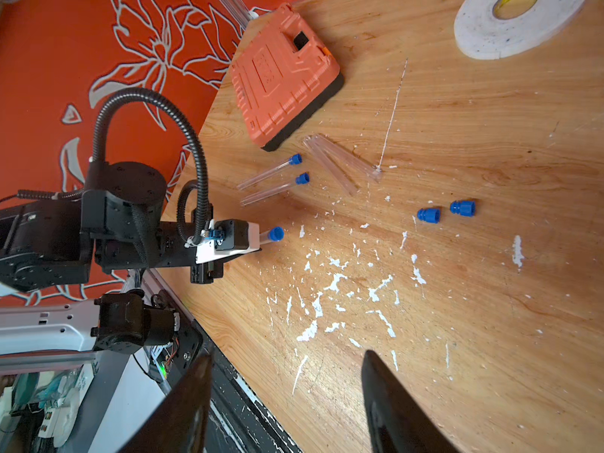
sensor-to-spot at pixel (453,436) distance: 244 mm
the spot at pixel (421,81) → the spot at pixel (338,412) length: 417 mm
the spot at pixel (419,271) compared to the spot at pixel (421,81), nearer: The spot at pixel (419,271)
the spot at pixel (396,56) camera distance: 403 mm
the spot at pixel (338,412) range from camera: 301 mm
